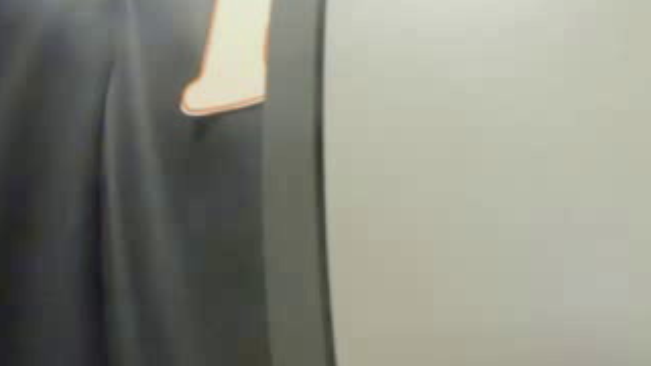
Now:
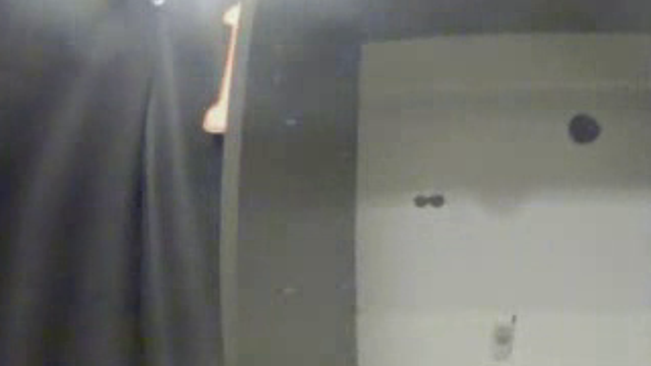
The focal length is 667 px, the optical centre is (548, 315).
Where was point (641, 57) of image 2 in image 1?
hidden
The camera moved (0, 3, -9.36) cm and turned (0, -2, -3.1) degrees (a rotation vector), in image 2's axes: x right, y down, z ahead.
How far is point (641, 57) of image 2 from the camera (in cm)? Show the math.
Same point in image 1: hidden, so can't triangulate
Estimated depth: about 71.8 cm
